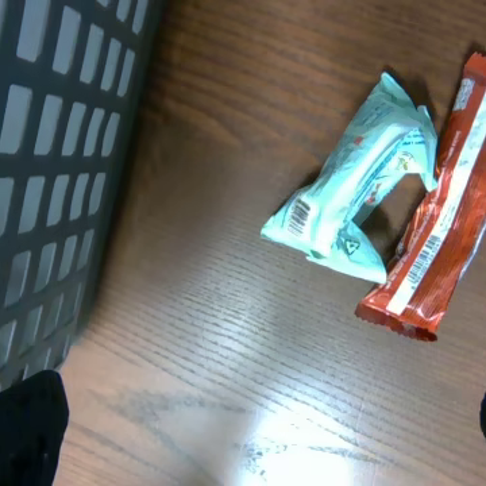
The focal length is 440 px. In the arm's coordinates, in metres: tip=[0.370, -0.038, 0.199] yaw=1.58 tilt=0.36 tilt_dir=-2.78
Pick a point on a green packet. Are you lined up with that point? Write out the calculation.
Green packet: pixel (385, 147)
Spot straight below the gripper: (309, 257)
Offset right in the picture ~ 0.042 m
Offset up in the picture ~ 0.069 m
Picture right, in the arm's axes = (cos(yaw), sin(yaw)) = (cos(1.58), sin(1.58)) = (-0.009, 1.000)
Picture up, in the arm's axes = (-sin(yaw), cos(yaw)) = (-1.000, -0.009)
Move = offset right * picture right + offset up * picture up = 0.042 * (-0.009, 1.000) + 0.069 * (-1.000, -0.009) = (-0.069, 0.041) m
New position = tip + move = (0.370, -0.038) + (-0.069, 0.041) = (0.301, 0.003) m
Distance to move = sqrt((-0.069)**2 + 0.041**2) = 0.080 m
Lined up (within 0.02 m)? 0.080 >= 0.02, so no
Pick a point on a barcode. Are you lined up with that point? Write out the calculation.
Barcode: pixel (424, 258)
Spot straight below the gripper: (309, 257)
Offset right in the picture ~ 0.069 m
Offset up in the picture ~ 0.006 m
Picture right, in the arm's axes = (cos(yaw), sin(yaw)) = (cos(1.58), sin(1.58)) = (-0.009, 1.000)
Picture up, in the arm's axes = (-sin(yaw), cos(yaw)) = (-1.000, -0.009)
Move = offset right * picture right + offset up * picture up = 0.069 * (-0.009, 1.000) + 0.006 * (-1.000, -0.009) = (-0.007, 0.069) m
New position = tip + move = (0.370, -0.038) + (-0.007, 0.069) = (0.363, 0.031) m
Distance to move = sqrt((-0.007)**2 + 0.069**2) = 0.069 m
Lined up (within 0.02 m)? 0.069 >= 0.02, so no
